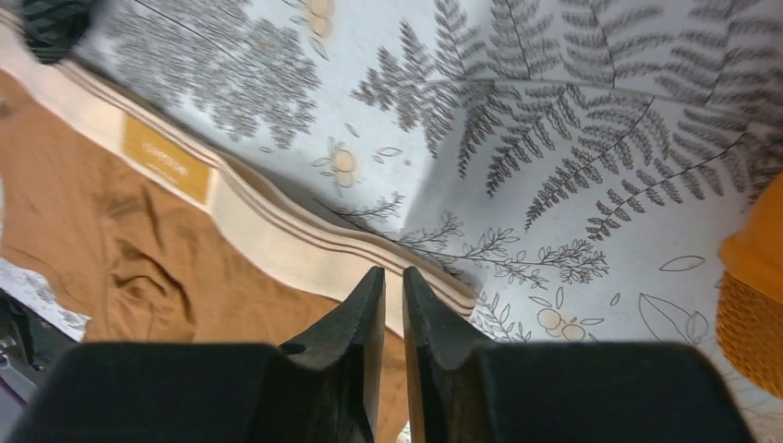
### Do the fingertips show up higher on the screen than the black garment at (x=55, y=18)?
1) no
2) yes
1

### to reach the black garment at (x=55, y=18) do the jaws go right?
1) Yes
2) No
2

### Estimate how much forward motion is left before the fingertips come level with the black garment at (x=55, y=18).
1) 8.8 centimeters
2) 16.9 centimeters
1

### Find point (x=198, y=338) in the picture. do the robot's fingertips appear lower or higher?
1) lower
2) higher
2

